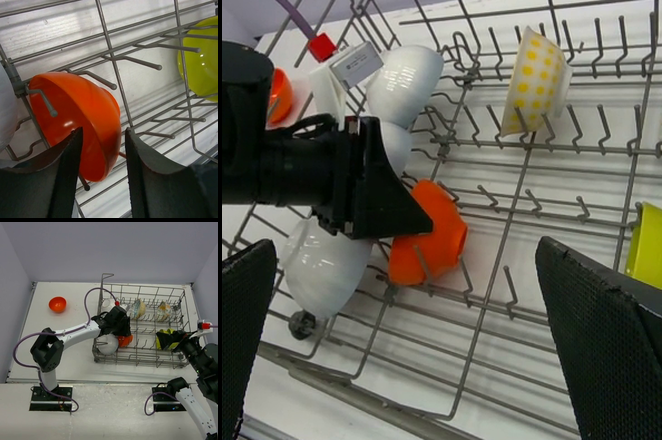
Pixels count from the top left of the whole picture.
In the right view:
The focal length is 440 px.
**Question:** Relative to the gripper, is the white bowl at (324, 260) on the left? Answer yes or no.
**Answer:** Yes

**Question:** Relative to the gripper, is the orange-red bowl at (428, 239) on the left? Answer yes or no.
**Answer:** No

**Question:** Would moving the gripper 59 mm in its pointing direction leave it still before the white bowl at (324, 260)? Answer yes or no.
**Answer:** Yes

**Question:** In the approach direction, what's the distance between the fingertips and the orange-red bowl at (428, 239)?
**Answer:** 14.7 cm

